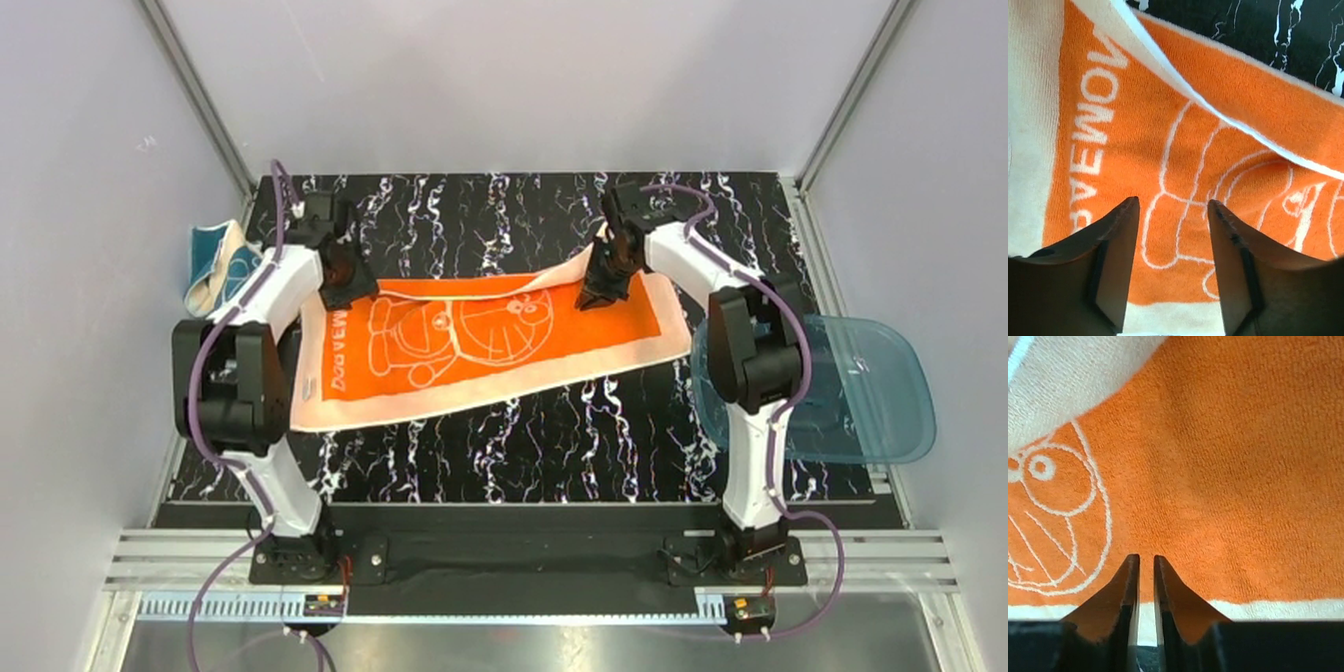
**Question:** Tell me which of the spot at pixel (x=1032, y=362) and the spot at pixel (x=1098, y=487) is more distant from the lens.
**Answer:** The spot at pixel (x=1098, y=487), it's more distant.

**Question:** Tell me the distance from the viewpoint to the spot at pixel (x=1182, y=363). Measure in centimetres.
**Answer:** 14.1 cm.

**Question:** I need to know which is nearer the camera, the spot at pixel (x=1276, y=599) or the spot at pixel (x=1037, y=431).
**Answer:** the spot at pixel (x=1037, y=431)

**Question:** Tell me which of the spot at pixel (x=1313, y=543) and the spot at pixel (x=1190, y=339) sits nearer to the lens.
**Answer:** Pretty sure it's the spot at pixel (x=1190, y=339).

**Question:** For this image, determine the depth of the pale underside seen at (x=1068, y=366). Measure in centimetres.
**Answer:** Close to 12.1 cm.

**Question:** Could you tell me how far apart the pale underside seen at (x=1068, y=366) and the spot at pixel (x=1098, y=487) really are? Measure in centimetres.
**Answer:** About 8.1 cm, straight-line.

**Question:** Could you work out the distance between the spot at pixel (x=1037, y=431) and the spot at pixel (x=1313, y=543)? Measure in centimetres.
**Answer:** 13.4 cm

**Question:** The spot at pixel (x=1032, y=362) to the spot at pixel (x=1182, y=363), how far? Measure in centimetres.
**Answer:** The distance is about 5.8 cm.

